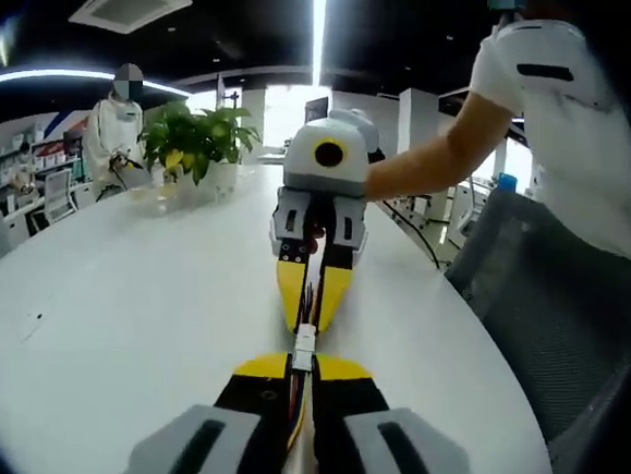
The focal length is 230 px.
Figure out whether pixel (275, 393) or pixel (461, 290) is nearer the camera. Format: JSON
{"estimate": "pixel (275, 393)"}
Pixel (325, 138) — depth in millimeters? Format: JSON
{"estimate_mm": 176}
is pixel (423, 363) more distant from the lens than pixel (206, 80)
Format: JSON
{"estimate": false}
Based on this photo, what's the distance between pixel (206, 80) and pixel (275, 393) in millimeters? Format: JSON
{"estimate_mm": 6426}
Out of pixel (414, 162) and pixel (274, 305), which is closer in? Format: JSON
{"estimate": "pixel (274, 305)"}
